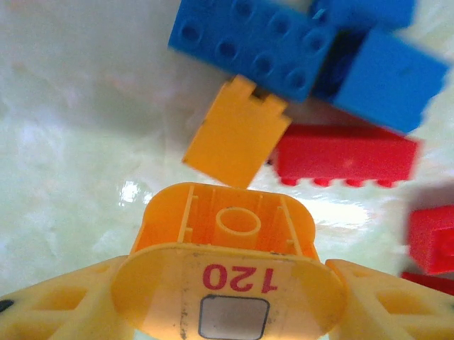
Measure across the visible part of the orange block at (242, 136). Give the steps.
Physical size ≈ 3.1 cm
Edge pixels: (206, 116), (270, 152)
Apparent size = √((270 − 206)² + (152 − 116)²) = 73 px
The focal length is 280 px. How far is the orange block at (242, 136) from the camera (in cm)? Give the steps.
Depth = focal length × physical size ÷ apparent size = 280 × 3.1 ÷ 73 = 11.9 cm
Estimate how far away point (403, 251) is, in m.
0.181
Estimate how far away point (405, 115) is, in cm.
11.8
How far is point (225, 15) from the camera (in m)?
0.112
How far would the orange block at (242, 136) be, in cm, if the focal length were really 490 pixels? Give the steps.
Depth = focal length × physical size ÷ apparent size = 490 × 3.1 ÷ 73 = 20.8 cm
